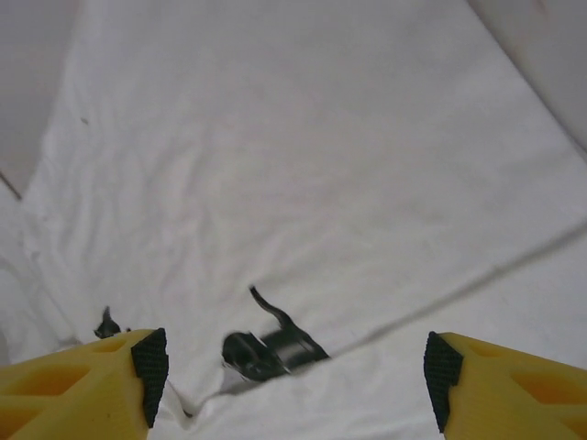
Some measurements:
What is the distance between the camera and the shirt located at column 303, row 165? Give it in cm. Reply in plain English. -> Measured from the camera, the shirt located at column 303, row 165 is 21.2cm away.
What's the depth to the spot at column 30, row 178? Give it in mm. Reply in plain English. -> The spot at column 30, row 178 has a depth from the camera of 333mm.
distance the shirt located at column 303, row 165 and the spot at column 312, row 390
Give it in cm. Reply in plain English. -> From the shirt located at column 303, row 165 to the spot at column 312, row 390 it is 19.2cm.
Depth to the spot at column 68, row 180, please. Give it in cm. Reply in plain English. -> Along the camera's viewing axis, the spot at column 68, row 180 is 31.0cm out.
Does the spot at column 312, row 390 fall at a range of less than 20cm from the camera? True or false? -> False
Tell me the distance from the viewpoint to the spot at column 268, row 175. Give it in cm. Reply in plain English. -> Measured from the camera, the spot at column 268, row 175 is 22.5cm away.
